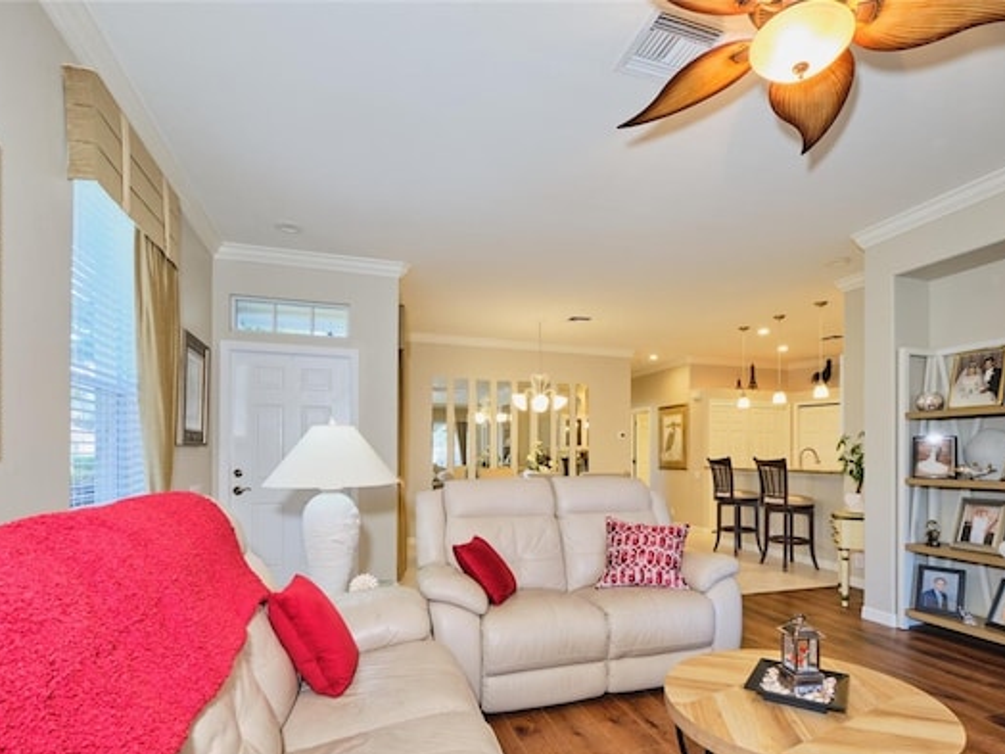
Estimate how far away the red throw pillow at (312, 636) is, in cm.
178.0
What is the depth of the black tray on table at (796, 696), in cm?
167.9
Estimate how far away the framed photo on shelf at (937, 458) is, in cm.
364.5
